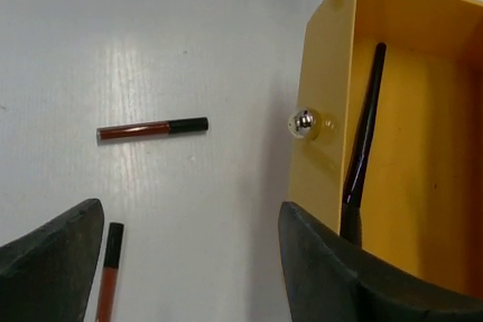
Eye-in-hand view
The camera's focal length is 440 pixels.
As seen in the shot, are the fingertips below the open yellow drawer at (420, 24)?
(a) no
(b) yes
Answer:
(b) yes
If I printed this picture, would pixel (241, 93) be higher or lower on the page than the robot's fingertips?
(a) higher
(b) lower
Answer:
(a) higher
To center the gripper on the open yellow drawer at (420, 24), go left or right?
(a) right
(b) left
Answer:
(a) right
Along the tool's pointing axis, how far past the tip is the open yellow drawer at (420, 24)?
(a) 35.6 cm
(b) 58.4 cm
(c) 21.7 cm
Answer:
(c) 21.7 cm
